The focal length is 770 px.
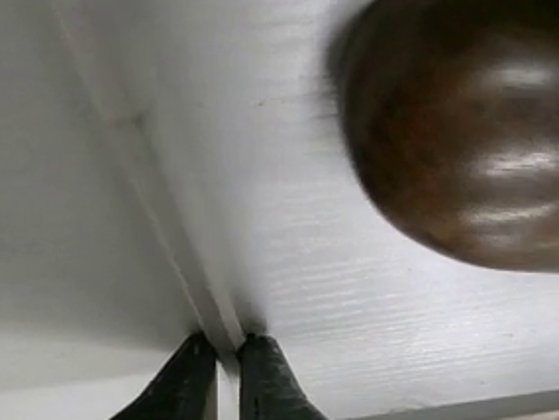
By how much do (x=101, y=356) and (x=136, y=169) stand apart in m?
0.064

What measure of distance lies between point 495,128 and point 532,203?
0.013 m

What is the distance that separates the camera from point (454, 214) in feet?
0.283

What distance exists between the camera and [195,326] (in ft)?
0.455

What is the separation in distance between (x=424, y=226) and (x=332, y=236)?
27mm

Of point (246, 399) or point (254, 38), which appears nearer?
point (254, 38)

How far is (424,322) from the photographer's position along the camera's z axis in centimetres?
15.2

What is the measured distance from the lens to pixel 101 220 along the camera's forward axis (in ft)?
0.337

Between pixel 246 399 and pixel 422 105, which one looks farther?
pixel 246 399

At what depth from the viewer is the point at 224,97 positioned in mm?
84

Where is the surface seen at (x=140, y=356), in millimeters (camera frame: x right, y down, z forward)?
(-27, 29, 148)

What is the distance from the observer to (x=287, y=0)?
73mm

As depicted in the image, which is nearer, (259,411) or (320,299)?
(259,411)

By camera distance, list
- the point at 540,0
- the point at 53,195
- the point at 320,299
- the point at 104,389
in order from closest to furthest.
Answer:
1. the point at 540,0
2. the point at 53,195
3. the point at 320,299
4. the point at 104,389

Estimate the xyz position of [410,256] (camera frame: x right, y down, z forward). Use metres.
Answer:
(0.021, 0.008, 0.125)

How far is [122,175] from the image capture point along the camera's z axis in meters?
0.094

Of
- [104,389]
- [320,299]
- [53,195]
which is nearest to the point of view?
[53,195]

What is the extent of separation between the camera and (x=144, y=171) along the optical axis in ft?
0.309

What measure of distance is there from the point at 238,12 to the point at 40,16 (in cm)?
1.8

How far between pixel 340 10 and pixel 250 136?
0.069 ft

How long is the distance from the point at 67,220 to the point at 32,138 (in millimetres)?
19

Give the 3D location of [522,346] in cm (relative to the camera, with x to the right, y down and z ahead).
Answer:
(5.5, 3.1, 17.4)

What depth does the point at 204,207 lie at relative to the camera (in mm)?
103
